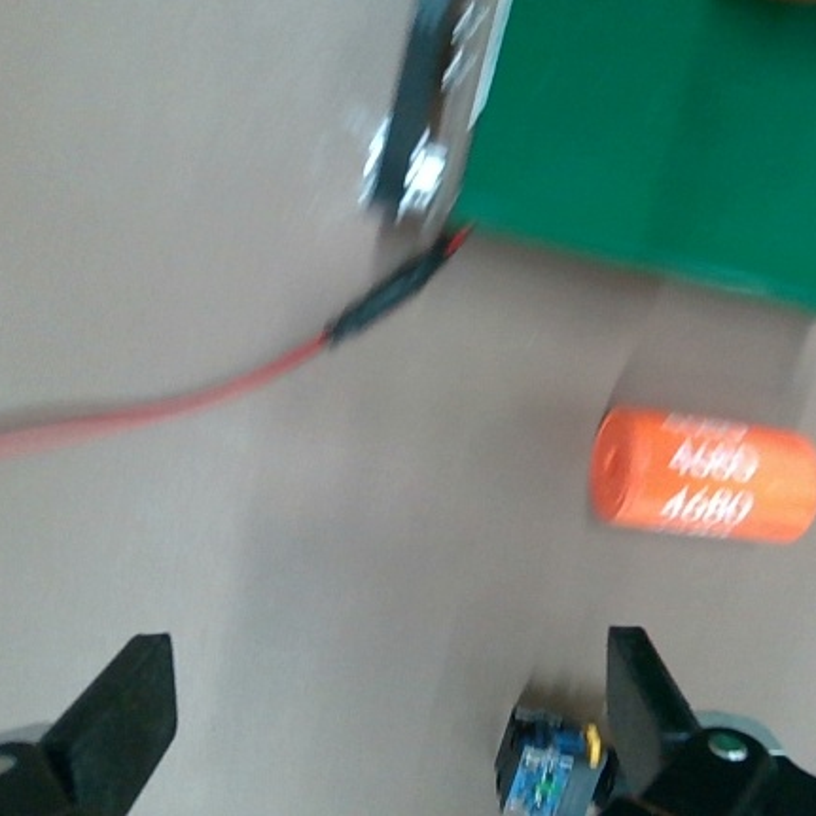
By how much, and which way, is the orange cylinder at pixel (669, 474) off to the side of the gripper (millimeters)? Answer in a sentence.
I need to move sideways to line up with the orange cylinder at pixel (669, 474), and the move is 96 millimeters to the right.

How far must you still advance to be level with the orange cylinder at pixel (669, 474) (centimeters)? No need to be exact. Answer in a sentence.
The orange cylinder at pixel (669, 474) lies ahead of the gripper tips, along the gripper axis, by 12 centimeters.

